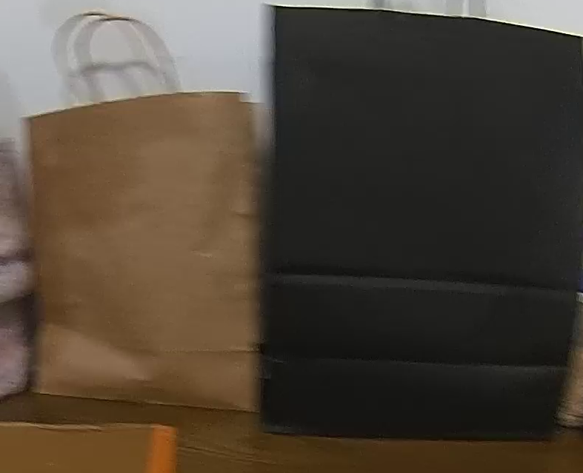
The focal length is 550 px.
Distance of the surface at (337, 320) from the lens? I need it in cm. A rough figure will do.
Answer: 41 cm.
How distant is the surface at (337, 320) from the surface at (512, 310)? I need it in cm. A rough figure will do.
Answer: 14 cm.
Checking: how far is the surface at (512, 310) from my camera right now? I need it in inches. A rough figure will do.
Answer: 16 in.
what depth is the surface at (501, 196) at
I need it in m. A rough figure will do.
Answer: 0.39 m.
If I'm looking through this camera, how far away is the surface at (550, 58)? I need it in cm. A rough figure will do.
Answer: 38 cm.
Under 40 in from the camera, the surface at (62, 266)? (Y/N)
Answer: Y.
